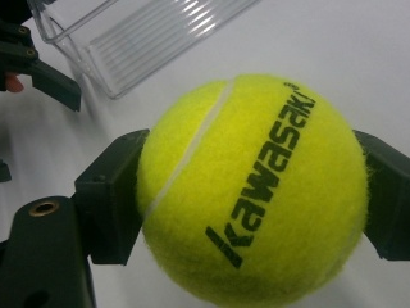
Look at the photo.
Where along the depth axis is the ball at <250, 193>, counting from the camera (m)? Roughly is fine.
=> 0.06 m
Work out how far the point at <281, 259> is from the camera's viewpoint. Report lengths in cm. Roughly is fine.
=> 6 cm
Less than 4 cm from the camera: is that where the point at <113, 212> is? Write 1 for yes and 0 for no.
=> 0
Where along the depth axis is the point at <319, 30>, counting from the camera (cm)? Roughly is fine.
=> 22 cm
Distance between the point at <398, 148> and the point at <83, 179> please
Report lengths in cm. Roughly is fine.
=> 17 cm
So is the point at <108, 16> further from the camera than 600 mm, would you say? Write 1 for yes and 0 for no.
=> 0
